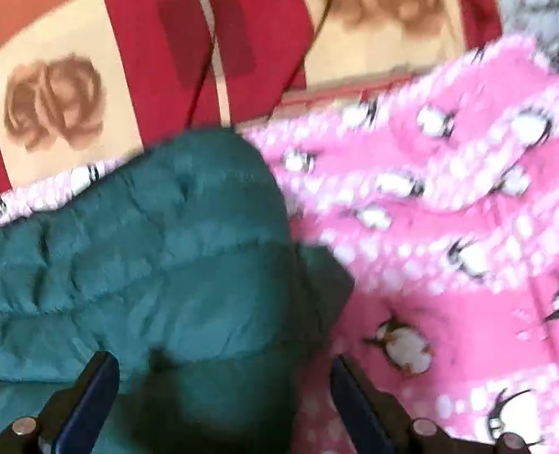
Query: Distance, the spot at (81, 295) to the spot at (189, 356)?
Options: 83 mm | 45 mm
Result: 83 mm
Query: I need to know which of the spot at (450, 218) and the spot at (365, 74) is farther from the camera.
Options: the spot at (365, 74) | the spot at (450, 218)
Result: the spot at (365, 74)
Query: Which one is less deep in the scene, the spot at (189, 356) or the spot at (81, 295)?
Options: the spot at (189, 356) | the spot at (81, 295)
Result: the spot at (189, 356)
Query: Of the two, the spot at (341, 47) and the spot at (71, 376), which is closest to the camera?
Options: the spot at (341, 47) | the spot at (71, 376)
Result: the spot at (71, 376)
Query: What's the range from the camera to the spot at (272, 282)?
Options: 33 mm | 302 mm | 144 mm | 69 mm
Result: 144 mm
